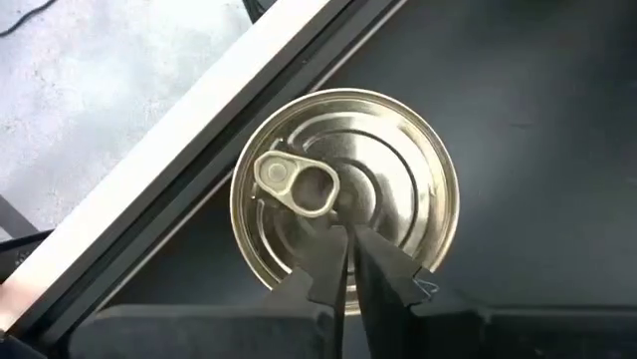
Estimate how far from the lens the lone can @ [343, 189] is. 12.1 cm.
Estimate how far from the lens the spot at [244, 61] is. 14.6 cm.
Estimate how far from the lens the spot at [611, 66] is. 16.3 cm.
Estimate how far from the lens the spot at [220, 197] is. 16.5 cm.
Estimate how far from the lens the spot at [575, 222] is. 17.0 cm.
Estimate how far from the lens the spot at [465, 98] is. 16.3 cm.
